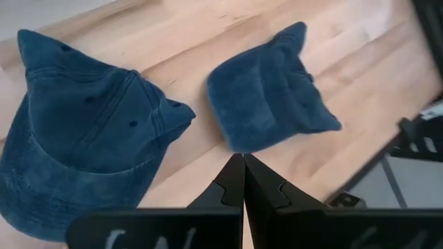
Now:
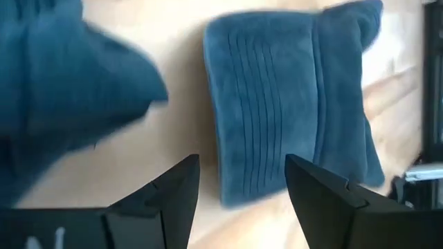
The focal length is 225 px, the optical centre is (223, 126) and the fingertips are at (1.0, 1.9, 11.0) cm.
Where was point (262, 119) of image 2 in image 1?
[235, 112]
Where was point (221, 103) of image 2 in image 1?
[216, 111]
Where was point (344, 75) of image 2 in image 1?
[273, 80]
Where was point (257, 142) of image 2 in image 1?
[235, 121]
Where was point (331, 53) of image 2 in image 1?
[267, 71]
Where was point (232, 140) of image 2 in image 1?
[224, 123]
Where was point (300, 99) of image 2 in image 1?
[254, 97]
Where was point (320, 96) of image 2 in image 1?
[265, 92]
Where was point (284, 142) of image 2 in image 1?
[251, 118]
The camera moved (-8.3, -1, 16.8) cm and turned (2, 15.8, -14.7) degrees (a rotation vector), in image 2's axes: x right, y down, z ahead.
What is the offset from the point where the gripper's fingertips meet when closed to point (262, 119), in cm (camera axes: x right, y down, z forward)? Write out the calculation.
In image 1: (235, 112)
Lens distortion: small
Corrected for the turn = (235, 112) rotated by (-2, -15.8, 14.7) degrees = (175, 115)
Disparity in x = 175 - 262 = -87 px
Pixels from centre = 175 - 223 = -48 px
Depth = (focal length * move right - pixels from centre * move ahead) / disparity = (225 * (-8.3) - (-48) * 16.8) / (-87) = (-1867.5 - (-806.4)) / (-87) = -1061.1 / (-87) = 12.2 cm
Right of the camera = (x - centre x) * depth / focal length = (262 - 223) * 12.2 / 225 = 2.1 cm
Down from the camera = (y - centre y) * depth / focal length = (119 - 126) * 12.2 / 225 = -0.4 cm
From the fingertips = (right, down, depth) - fingertips = (2.1, -0.4, 12.2) - (1.0, 1.9, 11.0) = (1.1, -2.3, 1.2) cm
Is that point where the fingertips would close? no
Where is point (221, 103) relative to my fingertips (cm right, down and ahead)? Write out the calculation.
In image 1: (216, 111)
Lens distortion: small
Corrected for the turn = (216, 111) rotated by (-2, -15.8, 14.7) degrees = (156, 109)
Disparity in x = 156 - 221 = -65 px
Pixels from centre = 156 - 223 = -67 px
Depth = (focal length * move right - pixels from centre * move ahead) / disparity = (225 * (-8.3) - (-67) * 16.8) / (-65) = (-1867.5 - (-1125.6)) / (-65) = -741.9 / (-65) = 11.4 cm
Right of the camera = (x - centre x) * depth / focal length = (221 - 223) * 11.4 / 225 = -0.1 cm
Down from the camera = (y - centre y) * depth / focal length = (103 - 126) * 11.4 / 225 = -1.2 cm
From the fingertips = (right, down, depth) - fingertips = (-0.1, -1.2, 11.4) - (1.0, 1.9, 11.0) = (-1.1, -3.1, 0.4) cm
Is that point where the fingertips would close? no
